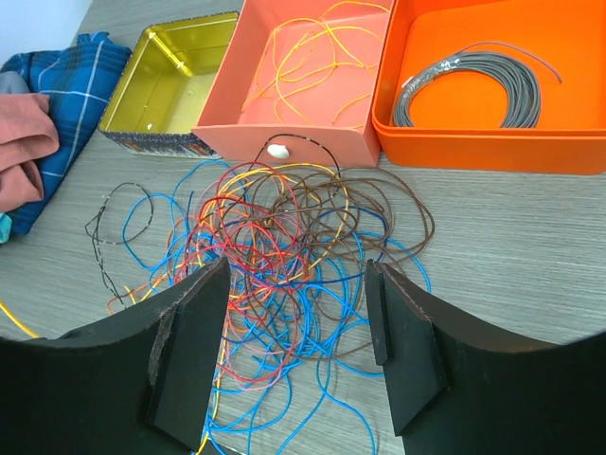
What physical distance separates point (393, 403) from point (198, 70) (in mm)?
529

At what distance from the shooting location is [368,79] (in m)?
0.392

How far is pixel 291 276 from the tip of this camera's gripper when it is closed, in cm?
19.7

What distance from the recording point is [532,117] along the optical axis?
0.991 ft

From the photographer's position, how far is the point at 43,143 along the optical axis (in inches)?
20.27

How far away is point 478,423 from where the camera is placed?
0.204 ft

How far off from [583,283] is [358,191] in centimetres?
18.5

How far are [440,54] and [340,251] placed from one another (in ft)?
0.724

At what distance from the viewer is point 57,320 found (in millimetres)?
452

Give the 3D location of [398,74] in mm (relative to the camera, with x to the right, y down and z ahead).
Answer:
(93, -152, 367)

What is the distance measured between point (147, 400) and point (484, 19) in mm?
426

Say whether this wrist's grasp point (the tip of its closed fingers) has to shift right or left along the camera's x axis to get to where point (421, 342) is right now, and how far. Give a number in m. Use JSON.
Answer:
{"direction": "right", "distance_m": 0.030}

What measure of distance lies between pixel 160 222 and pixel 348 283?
24.7cm

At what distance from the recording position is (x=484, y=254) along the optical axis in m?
0.290

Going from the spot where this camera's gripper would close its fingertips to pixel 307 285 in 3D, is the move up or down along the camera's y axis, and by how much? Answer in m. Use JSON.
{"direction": "down", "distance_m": 0.031}

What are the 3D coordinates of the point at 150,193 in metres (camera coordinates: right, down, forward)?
(-0.195, -0.042, 0.466)

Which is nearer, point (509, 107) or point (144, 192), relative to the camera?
point (509, 107)

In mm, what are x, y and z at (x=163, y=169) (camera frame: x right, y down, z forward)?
(-180, -74, 471)

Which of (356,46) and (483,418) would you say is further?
(356,46)

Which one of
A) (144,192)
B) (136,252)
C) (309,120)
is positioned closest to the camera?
(309,120)

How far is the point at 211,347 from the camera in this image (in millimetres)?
123

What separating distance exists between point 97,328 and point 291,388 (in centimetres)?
26.4

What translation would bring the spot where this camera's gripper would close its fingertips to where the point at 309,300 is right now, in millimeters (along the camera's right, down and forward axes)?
(7, 47, 183)

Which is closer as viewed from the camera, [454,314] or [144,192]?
[454,314]

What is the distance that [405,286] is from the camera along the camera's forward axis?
11.2cm

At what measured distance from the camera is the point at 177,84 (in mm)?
532

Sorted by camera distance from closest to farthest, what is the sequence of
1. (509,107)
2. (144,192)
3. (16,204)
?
(509,107)
(144,192)
(16,204)
